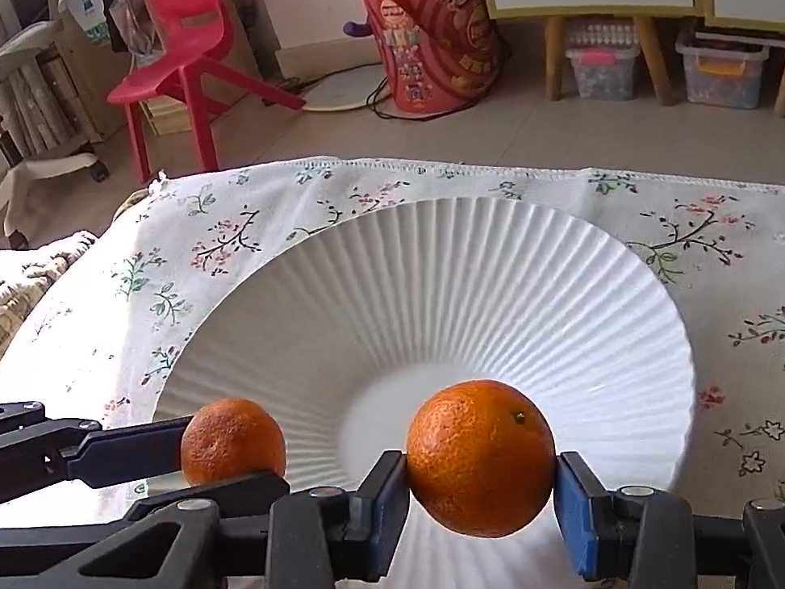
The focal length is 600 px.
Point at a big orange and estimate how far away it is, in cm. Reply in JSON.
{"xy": [482, 453], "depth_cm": 13.0}
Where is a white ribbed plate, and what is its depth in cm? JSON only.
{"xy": [397, 304], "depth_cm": 27.5}
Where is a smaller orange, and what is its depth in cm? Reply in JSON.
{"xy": [231, 435], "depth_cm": 17.6}
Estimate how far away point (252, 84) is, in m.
1.218
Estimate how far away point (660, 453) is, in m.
0.177
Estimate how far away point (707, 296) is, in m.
0.272
